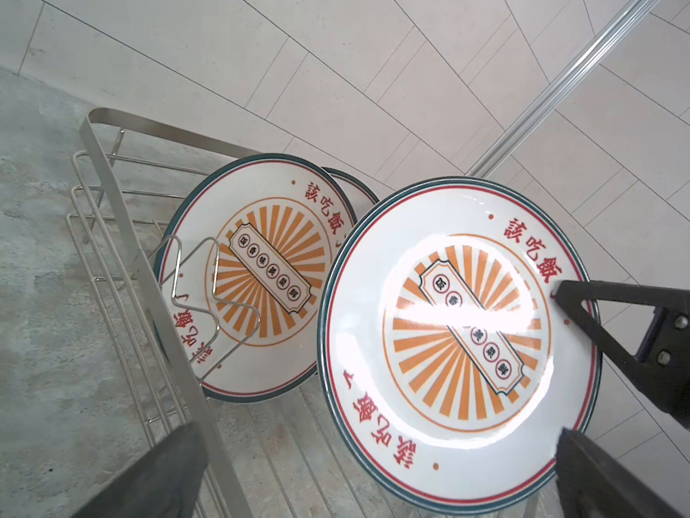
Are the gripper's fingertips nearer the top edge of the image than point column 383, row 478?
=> yes
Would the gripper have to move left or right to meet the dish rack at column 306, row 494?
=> left
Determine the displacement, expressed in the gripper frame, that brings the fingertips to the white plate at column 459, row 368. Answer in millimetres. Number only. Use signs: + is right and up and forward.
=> 51, -86, 107
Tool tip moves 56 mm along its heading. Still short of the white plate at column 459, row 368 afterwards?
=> yes
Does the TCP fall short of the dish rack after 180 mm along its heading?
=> no
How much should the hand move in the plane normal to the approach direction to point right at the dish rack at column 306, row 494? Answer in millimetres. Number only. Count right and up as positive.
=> -57, -232
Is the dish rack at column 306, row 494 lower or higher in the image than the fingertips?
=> lower
